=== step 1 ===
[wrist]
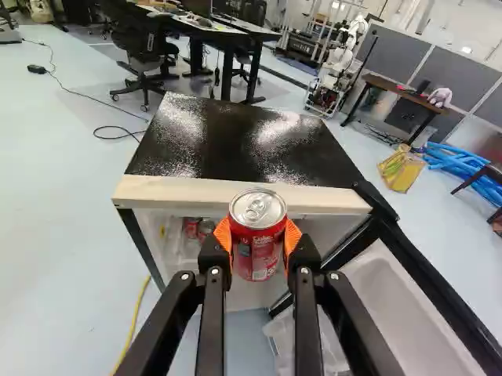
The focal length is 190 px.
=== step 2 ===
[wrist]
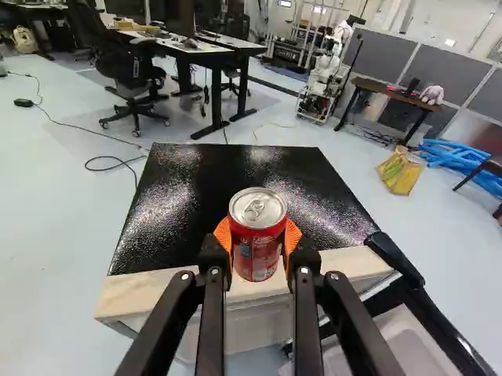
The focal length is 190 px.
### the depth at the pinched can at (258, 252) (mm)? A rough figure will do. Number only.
197

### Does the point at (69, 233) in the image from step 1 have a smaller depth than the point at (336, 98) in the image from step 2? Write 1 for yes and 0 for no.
1

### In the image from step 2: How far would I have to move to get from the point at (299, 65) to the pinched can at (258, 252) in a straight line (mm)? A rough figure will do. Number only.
5729

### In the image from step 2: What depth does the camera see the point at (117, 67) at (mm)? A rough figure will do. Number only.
1484

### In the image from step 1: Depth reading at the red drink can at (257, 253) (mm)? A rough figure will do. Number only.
198

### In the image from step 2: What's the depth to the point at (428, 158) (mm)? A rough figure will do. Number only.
2543

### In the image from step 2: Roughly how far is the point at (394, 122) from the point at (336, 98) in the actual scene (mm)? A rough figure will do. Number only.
906

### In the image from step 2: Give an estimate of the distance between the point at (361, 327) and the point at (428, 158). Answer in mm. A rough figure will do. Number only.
3391

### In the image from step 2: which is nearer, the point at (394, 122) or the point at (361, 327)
point at (361, 327)

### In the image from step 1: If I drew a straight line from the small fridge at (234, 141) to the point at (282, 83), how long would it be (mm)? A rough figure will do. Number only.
3670

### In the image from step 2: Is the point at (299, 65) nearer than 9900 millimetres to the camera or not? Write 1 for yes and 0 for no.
1

